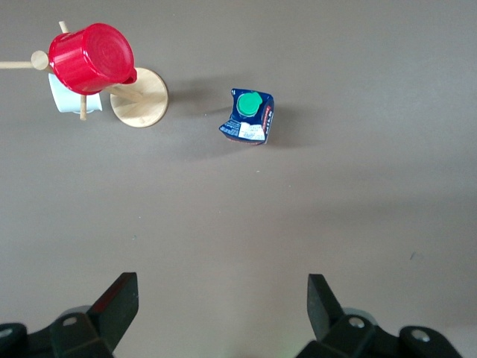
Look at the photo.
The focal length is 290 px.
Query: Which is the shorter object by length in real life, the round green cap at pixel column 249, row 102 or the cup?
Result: round green cap
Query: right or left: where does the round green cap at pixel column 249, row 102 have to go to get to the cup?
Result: left
